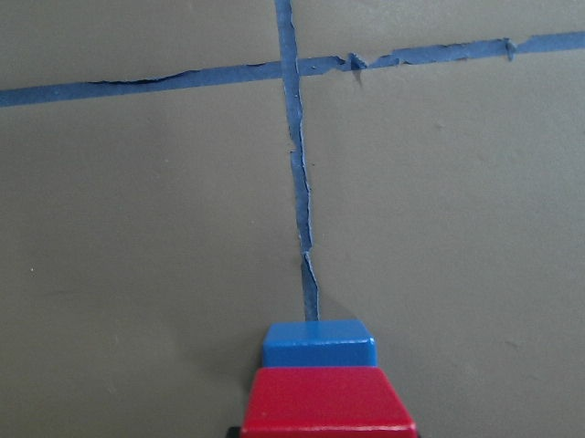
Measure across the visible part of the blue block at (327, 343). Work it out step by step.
Real size ~ 4.9 cm
Edges: (263, 344), (375, 343)
Size in pixels = sqrt((375 - 263)**2 + (344 - 343)**2) = 112 px
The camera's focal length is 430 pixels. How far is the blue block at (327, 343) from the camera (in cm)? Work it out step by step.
Distance from the camera = focal length * real size / size in pixels = 430 * 4.9 / 112 = 18.8 cm
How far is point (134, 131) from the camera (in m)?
0.24
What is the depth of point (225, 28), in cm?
24.5
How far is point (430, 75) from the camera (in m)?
0.24
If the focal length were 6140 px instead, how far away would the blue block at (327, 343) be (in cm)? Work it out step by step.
Distance from the camera = focal length * real size / size in pixels = 6140 * 4.9 / 112 = 268.6 cm
